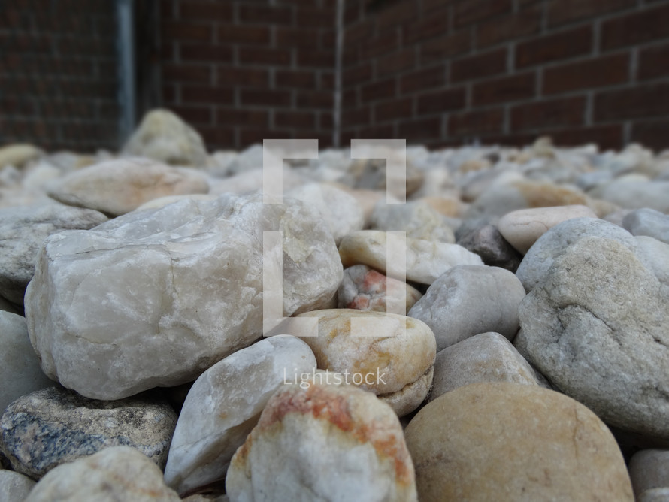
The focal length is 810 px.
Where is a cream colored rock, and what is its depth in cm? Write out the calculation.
Location: (125, 185)
Edge pixels: (48, 191), (206, 177)
Apparent size = sqrt((206 - 48)^2 + (191 - 177)^2) = 159 px
True size: about 7.5 cm
Depth = focal length * true size / apparent size = 810 * 7.5 / 159 = 38.2 cm
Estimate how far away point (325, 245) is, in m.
0.293
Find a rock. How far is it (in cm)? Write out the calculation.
Location: (170, 291)
Edge pixels: (30, 334), (330, 237)
Apparent size = sqrt((330 - 30)^2 + (334 - 237)^2) = 315 px
True size: about 9.8 cm
Depth = focal length * true size / apparent size = 810 * 9.8 / 315 = 25.2 cm
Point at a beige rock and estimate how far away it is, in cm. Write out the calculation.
Location: (376, 352)
Edge pixels: (298, 316), (431, 379)
Apparent size = sqrt((431 - 298)^2 + (379 - 316)^2) = 147 px
True size: about 4.6 cm
Depth = focal length * true size / apparent size = 810 * 4.6 / 147 = 25.3 cm
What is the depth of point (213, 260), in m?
0.255
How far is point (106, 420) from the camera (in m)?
0.249
